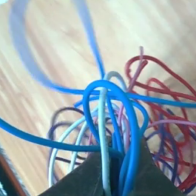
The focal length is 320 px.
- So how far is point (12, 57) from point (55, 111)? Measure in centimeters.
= 5.9
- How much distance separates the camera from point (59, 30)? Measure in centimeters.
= 21.8
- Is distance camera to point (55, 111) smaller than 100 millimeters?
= No.
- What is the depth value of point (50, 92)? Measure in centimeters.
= 24.2
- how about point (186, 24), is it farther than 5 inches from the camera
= Yes.
